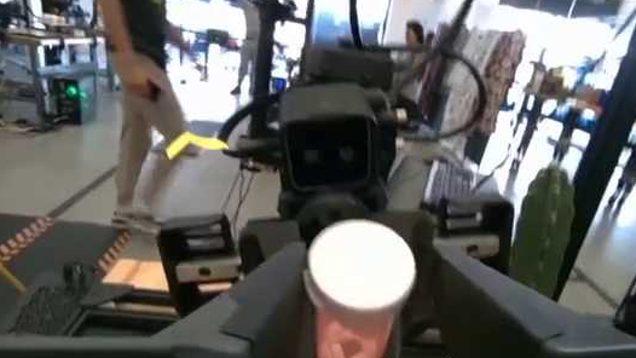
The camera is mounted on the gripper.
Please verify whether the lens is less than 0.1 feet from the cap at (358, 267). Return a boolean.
false
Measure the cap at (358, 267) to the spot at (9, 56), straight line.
about 16.3 feet
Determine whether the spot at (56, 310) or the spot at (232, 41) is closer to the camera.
the spot at (56, 310)
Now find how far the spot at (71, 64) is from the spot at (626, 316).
about 16.8 feet
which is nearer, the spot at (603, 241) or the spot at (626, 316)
the spot at (626, 316)
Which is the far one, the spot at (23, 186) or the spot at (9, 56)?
the spot at (9, 56)
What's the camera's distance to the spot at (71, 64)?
about 14.3 feet
